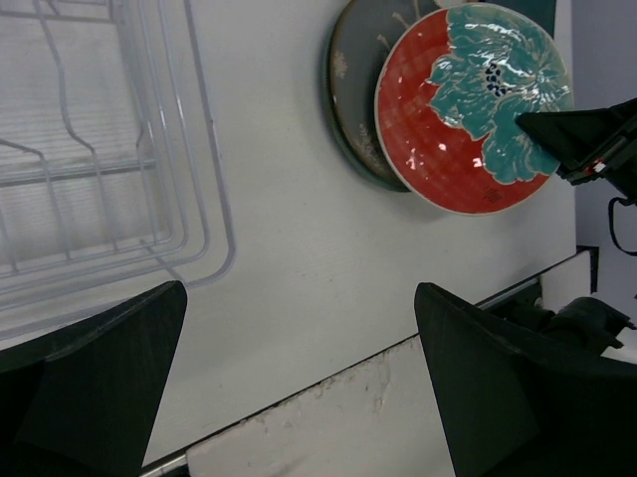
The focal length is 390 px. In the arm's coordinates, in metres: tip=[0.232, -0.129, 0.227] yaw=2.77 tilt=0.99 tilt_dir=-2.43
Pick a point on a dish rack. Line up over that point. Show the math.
Dish rack: pixel (115, 208)
Spot straight below the gripper: (159, 253)
Gap right in the picture ~ -0.033 m
Gap up in the picture ~ 0.037 m
Picture right, in the arm's axes = (cos(yaw), sin(yaw)) = (cos(2.77), sin(2.77)) = (-0.932, 0.363)
Picture up, in the arm's axes = (-sin(yaw), cos(yaw)) = (-0.363, -0.932)
Move = gap right * picture right + gap up * picture up = -0.033 * (-0.932, 0.363) + 0.037 * (-0.363, -0.932) = (0.017, -0.046) m
Target = tip + move = (0.232, -0.129) + (0.017, -0.046) = (0.249, -0.175) m
Distance to move = sqrt(0.017**2 + (-0.046)**2) = 0.049 m
Lined up before moving (within 0.02 m)? 0.049 >= 0.02, so no
